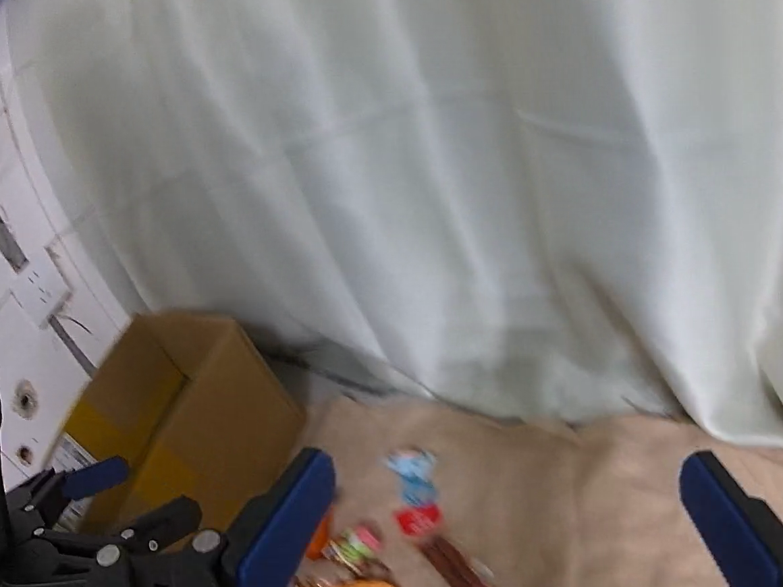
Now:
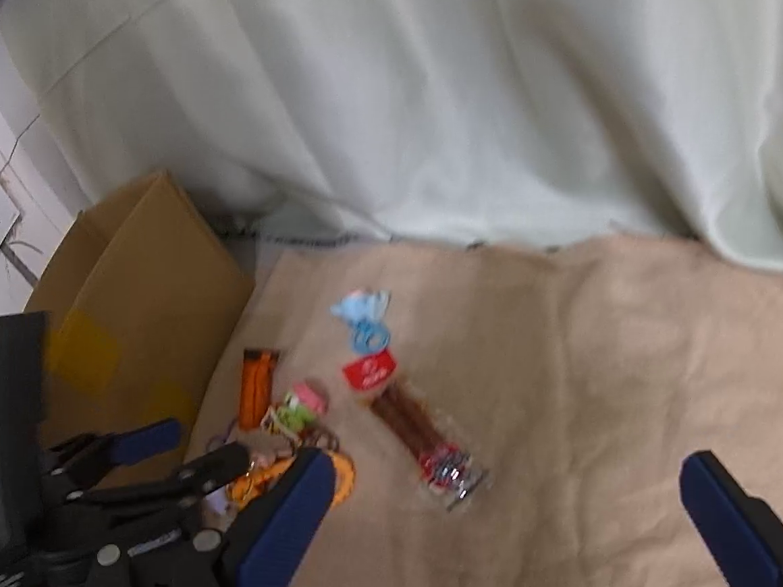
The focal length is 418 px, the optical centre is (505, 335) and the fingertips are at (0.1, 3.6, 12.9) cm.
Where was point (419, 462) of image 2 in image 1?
out of view
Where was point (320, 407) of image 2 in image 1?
[376, 545]
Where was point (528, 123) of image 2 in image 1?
[559, 322]
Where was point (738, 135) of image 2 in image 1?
[735, 334]
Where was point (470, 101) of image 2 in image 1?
[513, 300]
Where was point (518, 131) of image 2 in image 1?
[550, 326]
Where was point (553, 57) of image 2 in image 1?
[585, 289]
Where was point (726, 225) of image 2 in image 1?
[717, 410]
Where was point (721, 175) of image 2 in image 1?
[716, 368]
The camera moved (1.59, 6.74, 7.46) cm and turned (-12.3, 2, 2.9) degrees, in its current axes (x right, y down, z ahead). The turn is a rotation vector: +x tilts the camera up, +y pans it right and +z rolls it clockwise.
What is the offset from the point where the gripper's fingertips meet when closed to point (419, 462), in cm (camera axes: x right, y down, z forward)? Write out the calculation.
Match in image 1: out of view, so can't triangulate
Estimated depth ≈ 25.0 cm
Right of the camera ≈ -5.4 cm
Down from the camera ≈ 8.0 cm
Offset = (right, down, depth) − fingertips = (-5.4, 8.0, 25.0) − (0.1, 3.6, 12.9) = (-5.5, 4.4, 12.1) cm
Between the fingers? no
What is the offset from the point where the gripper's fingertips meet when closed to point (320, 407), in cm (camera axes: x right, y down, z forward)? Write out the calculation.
Match in image 1: (376, 545)
Lens distortion: large, but it mostly cancels out here
With the camera's turn undone = (376, 545) rotated by (12.3, -2, -2.9) degrees = (379, 450)
Disparity in x = 379 − 320 = 59 px
Pixels from centre = 379 − 505 = -126 px
Depth = (focal length × move right − pixels from centre × move ahead) / disparity = (418 × 1.59 − (-126) × 7.46) / 59 = (664.62 − (-939.96)) / 59 = 1604.58 / 59 = 27.2 cm
Right of the camera ≈ -13.0 cm
Down from the camera ≈ 5.1 cm
Offset = (right, down, depth) − fingertips = (-13.0, 5.1, 27.2) − (0.1, 3.6, 12.9) = (-13.1, 1.5, 14.3) cm
Between the fingers? no
